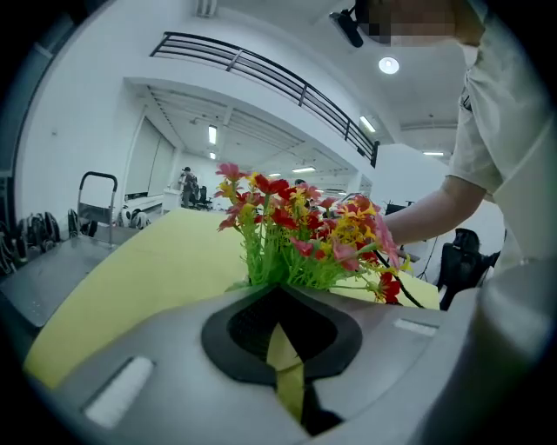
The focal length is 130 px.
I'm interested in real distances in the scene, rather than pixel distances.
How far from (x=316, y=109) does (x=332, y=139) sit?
798 mm

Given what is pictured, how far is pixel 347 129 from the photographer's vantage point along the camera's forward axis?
2858mm

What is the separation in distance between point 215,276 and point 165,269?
9.4 cm

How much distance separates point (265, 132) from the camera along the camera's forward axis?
9.722 feet

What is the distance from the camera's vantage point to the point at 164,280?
16.3 cm

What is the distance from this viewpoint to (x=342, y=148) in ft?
8.843

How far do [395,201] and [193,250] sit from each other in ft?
14.244

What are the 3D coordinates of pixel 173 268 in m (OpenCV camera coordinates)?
(-0.197, 0.092, 0.203)

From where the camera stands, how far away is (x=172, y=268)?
0.202m

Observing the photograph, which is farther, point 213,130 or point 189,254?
point 213,130

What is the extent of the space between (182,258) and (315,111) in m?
3.431

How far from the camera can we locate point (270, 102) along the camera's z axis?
1775mm

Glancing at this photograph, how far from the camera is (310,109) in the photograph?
91.04 inches

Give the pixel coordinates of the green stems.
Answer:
[287, 261]

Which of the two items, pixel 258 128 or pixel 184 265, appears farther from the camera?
pixel 258 128

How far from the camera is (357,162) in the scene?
3.047 metres

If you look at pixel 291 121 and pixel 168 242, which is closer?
pixel 168 242

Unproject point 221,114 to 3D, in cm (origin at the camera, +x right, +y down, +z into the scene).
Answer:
(-126.1, -238.4, 235.2)
